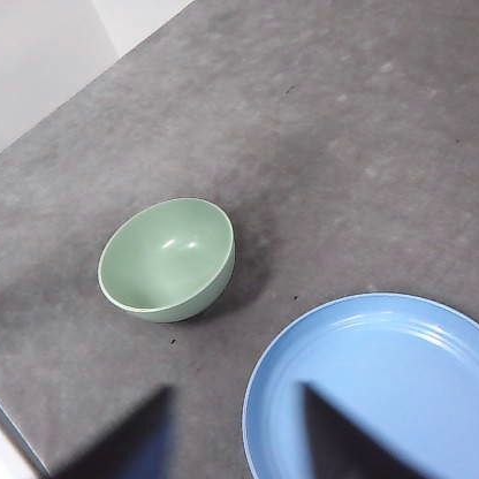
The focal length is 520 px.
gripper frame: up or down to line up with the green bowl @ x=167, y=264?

down

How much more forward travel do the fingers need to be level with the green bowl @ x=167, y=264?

412 mm

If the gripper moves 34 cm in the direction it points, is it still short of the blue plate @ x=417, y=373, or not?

no

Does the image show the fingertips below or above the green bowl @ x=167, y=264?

below

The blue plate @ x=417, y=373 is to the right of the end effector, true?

yes

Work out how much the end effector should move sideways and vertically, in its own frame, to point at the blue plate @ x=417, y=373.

right by 142 mm, down by 145 mm

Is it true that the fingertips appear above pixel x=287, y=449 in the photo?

yes

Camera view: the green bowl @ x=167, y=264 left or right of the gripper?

left

